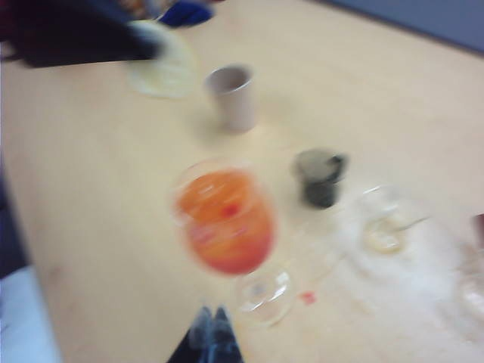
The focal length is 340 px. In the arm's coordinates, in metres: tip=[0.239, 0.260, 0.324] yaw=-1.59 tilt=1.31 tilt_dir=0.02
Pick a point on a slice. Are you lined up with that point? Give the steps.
Slice: pixel (163, 68)
Spot straight below the gripper: below the picture
Gap right in the picture ~ -0.046 m
Gap up in the picture ~ 0.157 m
Picture right, in the arm's axes = (cos(yaw), sin(yaw)) = (cos(-1.59), sin(-1.59)) = (-0.019, -1.000)
Picture up, in the arm's axes = (-sin(yaw), cos(yaw)) = (1.000, -0.019)
Move = gap right * picture right + gap up * picture up = -0.046 * (-0.019, -1.000) + 0.157 * (1.000, -0.019) = (0.158, 0.043) m
Goal = tip + move = (0.239, 0.260) + (0.158, 0.043) = (0.397, 0.303) m
Distance to move = sqrt(0.158**2 + 0.043**2) = 0.164 m
Lined up (within 0.02 m)? 0.164 >= 0.02, so no
